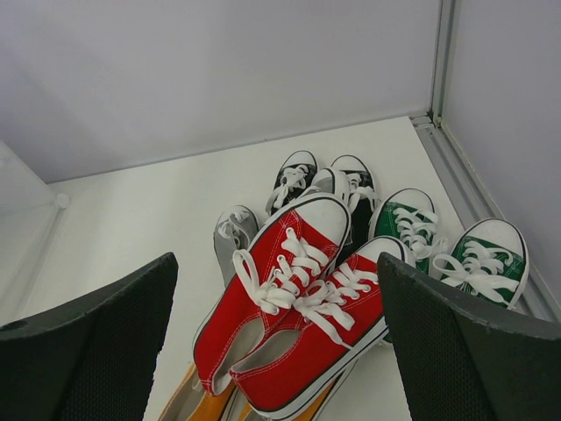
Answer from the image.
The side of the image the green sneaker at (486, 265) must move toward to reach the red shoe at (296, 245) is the left.
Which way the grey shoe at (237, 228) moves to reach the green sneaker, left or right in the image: right.
